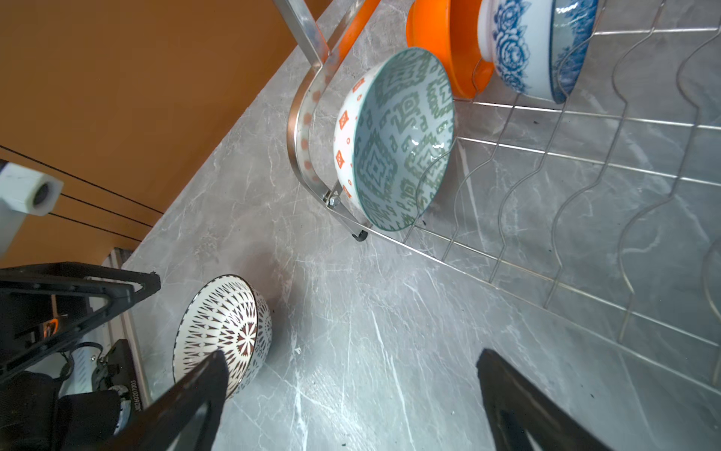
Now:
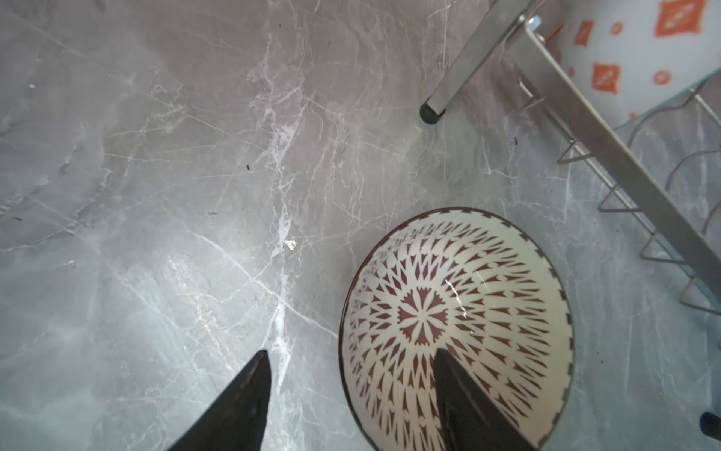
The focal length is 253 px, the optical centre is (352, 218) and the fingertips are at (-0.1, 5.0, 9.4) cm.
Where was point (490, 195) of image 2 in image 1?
[416, 269]
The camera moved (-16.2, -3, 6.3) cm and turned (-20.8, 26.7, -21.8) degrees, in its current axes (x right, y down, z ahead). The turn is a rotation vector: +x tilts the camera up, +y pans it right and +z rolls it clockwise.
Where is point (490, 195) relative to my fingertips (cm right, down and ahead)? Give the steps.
In image 1: (416, 269)
Lens distortion: small
Corrected for the turn = (416, 269) rotated by (20.8, -26.7, 21.8) degrees = (292, 174)
Shift in x = 292 - 490 = -198 px
Pixels from centre = 292 - 352 = -60 px
Depth = (focal length × move right - pixels from centre × move ahead) / shift = (253 × (-16.2) - (-60) × 6.3) / (-198) = (-4098.6 - (-378)) / (-198) = -3720.6 / (-198) = 18.8 cm
Right of the camera = (x - centre x) × depth / focal length = (490 - 352) × 18.8 / 253 = 10.3 cm
Down from the camera = (y - centre y) × depth / focal length = (195 - 218) × 18.8 / 253 = -1.7 cm
From the fingertips = (right, down, depth) - fingertips = (10.3, -1.7, 18.8) - (-0.1, 5.0, 9.4) = (10.4, -6.7, 9.4) cm
Between the fingers? no
